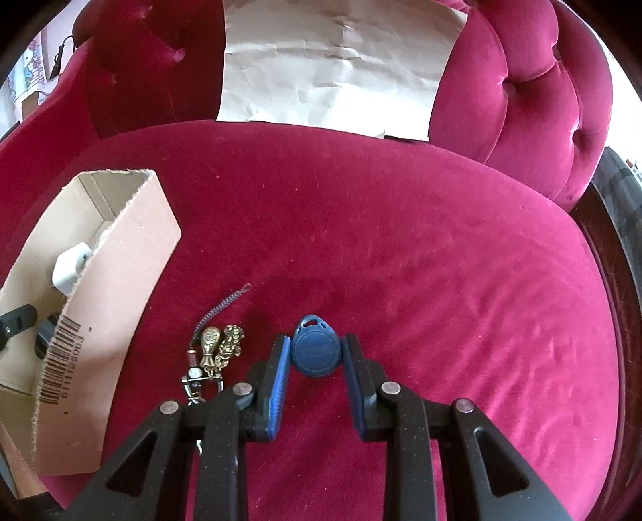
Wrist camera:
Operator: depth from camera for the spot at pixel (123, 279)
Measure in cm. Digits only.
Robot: 12.1
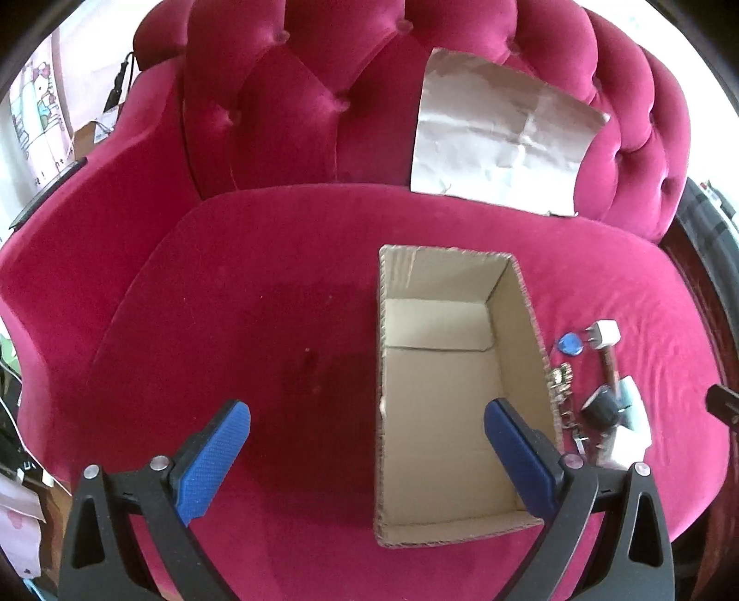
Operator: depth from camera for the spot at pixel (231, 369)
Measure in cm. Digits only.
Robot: 23.9
